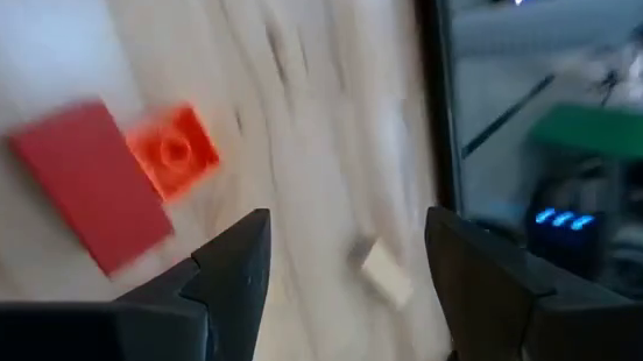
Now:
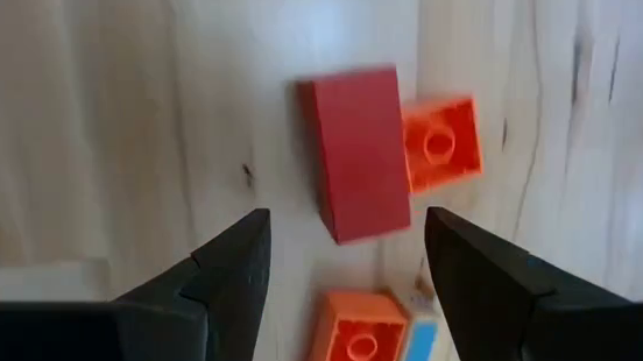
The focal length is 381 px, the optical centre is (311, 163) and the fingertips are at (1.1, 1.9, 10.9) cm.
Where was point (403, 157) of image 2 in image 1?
[144, 175]
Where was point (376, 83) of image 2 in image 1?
[88, 118]
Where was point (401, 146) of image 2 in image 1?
[137, 166]
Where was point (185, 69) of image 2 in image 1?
out of view
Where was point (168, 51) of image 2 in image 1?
out of view
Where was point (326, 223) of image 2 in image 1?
[95, 259]
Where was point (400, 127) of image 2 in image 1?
[130, 150]
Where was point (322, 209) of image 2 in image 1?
[84, 247]
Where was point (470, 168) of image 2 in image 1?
[210, 161]
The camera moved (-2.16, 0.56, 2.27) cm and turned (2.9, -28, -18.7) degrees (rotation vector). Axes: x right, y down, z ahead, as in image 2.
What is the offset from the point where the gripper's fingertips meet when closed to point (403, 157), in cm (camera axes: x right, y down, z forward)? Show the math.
In image 1: (144, 175)
Lens distortion: small
Corrected for the turn = (144, 175) rotated by (-2.9, 28, 18.7) degrees = (338, 172)
Parallax in x = 338 - 403 = -65 px
Pixels from centre = 338 - 311 = 27 px
Depth = (focal length × move right - pixels from centre × move ahead) / parallax = (381 × (-2.16) - 27 × 2.27) / (-65) = (-822.96 - 61.29) / (-65) = -884.25 / (-65) = 13.6 cm
Right of the camera = (x - centre x) × depth / focal length = (403 - 311) × 13.6 / 381 = 3.3 cm
Down from the camera = (y - centre y) × depth / focal length = (157 - 163) × 13.6 / 381 = -0.2 cm
Offset = (right, down, depth) - fingertips = (3.3, -0.2, 13.6) - (1.1, 1.9, 10.9) = (2.2, -2.1, 2.7) cm
Between the fingers? no
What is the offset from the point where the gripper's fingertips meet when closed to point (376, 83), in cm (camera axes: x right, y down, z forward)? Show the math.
In image 1: (88, 118)
Lens distortion: small
Corrected for the turn = (88, 118) rotated by (-2.9, 28, 18.7) degrees = (312, 110)
Parallax in x = 312 - 376 = -64 px
Pixels from centre = 312 - 311 = 1 px
Depth = (focal length × move right - pixels from centre × move ahead) / parallax = (381 × (-2.16) - 1 × 2.27) / (-64) = (-822.96 - 2.27) / (-64) = -825.23 / (-64) = 12.9 cm
Right of the camera = (x - centre x) × depth / focal length = (376 - 311) × 12.9 / 381 = 2.2 cm
Down from the camera = (y - centre y) × depth / focal length = (83 - 163) × 12.9 / 381 = -2.7 cm
Offset = (right, down, depth) - fingertips = (2.2, -2.7, 12.9) - (1.1, 1.9, 10.9) = (1.1, -4.6, 2.0) cm
Between the fingers? no
